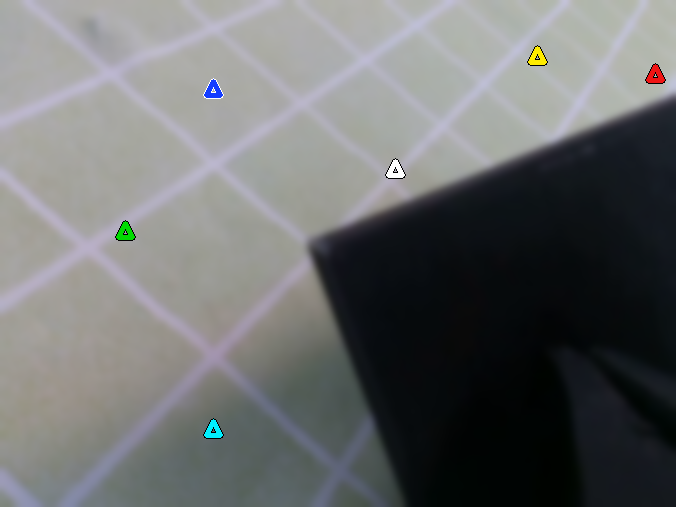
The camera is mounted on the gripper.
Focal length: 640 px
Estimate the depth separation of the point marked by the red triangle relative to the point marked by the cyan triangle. 23.5 centimetres
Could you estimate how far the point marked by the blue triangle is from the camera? 20.3 centimetres
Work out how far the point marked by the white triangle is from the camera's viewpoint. 22.1 centimetres
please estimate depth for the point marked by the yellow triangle 32.0 centimetres
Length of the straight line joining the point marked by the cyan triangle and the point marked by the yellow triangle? 26.0 centimetres
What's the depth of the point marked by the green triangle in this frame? 16.0 centimetres
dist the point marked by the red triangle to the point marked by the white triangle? 24.1 centimetres
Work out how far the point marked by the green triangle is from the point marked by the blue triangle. 6.6 centimetres
